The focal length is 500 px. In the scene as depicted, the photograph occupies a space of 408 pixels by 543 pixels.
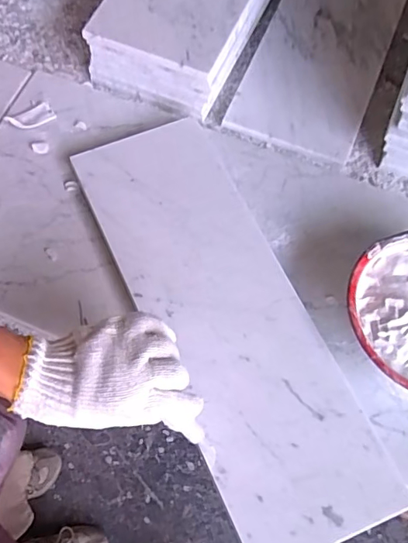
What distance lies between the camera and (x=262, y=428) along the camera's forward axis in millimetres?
451

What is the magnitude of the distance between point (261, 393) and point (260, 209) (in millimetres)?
215

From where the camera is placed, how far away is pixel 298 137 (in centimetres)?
63.9

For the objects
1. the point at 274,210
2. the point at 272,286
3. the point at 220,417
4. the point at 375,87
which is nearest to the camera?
the point at 220,417

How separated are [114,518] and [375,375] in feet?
2.824

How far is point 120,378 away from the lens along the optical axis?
360mm

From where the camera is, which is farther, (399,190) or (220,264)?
(399,190)

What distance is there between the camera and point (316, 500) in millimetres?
428

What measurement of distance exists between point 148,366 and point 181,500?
920 mm

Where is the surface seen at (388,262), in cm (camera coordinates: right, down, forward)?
(17.8, -0.4, 52.5)

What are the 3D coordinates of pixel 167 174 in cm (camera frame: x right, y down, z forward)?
(-4.3, -10.2, 56.7)

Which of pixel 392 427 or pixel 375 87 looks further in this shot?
pixel 375 87

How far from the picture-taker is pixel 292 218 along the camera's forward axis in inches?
23.01

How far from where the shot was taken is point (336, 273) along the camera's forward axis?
21.82 inches

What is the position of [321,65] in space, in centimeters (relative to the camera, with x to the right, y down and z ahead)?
(14.3, -25.4, 69.7)

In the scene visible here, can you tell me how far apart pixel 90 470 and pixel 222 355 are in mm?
838

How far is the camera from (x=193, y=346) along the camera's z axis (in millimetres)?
481

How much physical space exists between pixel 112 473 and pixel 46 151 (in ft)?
2.798

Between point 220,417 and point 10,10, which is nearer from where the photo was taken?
point 220,417

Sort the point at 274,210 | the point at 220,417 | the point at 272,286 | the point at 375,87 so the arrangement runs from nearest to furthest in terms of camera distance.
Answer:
the point at 220,417
the point at 272,286
the point at 274,210
the point at 375,87

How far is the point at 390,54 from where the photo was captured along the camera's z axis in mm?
718

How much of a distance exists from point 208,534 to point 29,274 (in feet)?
2.933

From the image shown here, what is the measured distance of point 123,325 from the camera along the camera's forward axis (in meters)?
0.388
